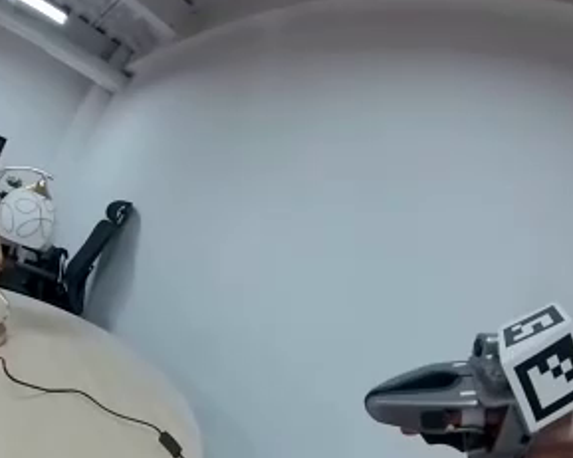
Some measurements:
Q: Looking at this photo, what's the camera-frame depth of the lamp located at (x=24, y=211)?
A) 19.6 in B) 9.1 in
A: A
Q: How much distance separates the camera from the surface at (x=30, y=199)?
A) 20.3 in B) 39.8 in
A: A
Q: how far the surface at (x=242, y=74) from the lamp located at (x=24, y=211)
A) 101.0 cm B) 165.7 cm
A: B
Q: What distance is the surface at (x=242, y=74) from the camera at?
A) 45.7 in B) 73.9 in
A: B
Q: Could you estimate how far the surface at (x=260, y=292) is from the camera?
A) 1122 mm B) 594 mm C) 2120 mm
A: A
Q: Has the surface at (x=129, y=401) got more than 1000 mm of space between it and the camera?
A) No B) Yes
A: A
